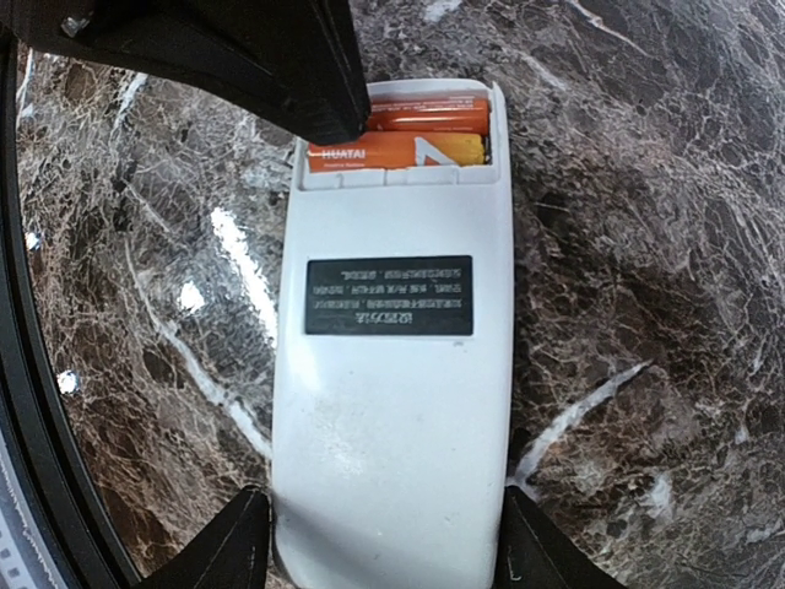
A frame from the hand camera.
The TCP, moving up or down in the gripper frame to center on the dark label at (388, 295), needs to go 0.048 m up.
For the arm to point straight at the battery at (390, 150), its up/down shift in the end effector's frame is 0.077 m up.
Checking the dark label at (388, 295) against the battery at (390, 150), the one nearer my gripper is the dark label.
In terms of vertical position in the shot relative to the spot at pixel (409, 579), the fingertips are further up.
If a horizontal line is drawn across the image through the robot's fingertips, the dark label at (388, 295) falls above it.
